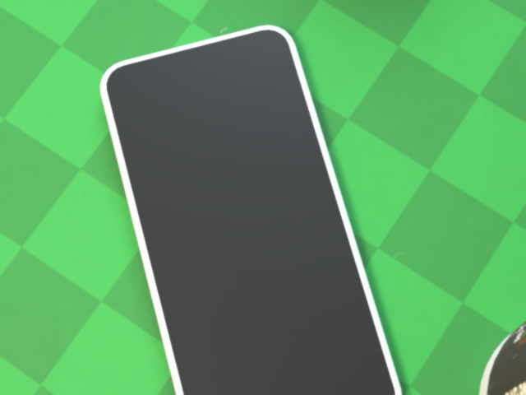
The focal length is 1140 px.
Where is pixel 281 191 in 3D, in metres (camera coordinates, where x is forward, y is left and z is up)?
(0.397, -0.006, 0.002)

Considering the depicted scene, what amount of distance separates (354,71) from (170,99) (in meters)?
0.07

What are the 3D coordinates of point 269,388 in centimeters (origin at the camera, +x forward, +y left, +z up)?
(37.7, -0.2, -6.3)

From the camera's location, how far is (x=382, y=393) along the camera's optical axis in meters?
0.38

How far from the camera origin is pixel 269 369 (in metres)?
0.38

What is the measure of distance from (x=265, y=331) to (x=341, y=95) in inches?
3.66

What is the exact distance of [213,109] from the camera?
40.6cm

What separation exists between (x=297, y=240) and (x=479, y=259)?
0.07 meters

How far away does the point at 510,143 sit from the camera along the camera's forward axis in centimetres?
41.0

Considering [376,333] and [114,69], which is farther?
[114,69]

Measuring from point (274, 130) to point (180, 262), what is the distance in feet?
0.19

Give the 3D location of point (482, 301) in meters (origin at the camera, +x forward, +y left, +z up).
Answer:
(0.394, -0.076, -0.036)

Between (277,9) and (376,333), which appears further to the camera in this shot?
(277,9)

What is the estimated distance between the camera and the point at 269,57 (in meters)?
0.41

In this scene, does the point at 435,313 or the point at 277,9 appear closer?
the point at 435,313

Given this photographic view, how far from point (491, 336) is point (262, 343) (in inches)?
3.11

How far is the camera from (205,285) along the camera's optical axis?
0.39 meters

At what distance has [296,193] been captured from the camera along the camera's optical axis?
0.40 meters

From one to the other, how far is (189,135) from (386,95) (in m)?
0.07

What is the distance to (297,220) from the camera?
394 mm

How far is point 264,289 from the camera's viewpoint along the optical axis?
15.23 inches
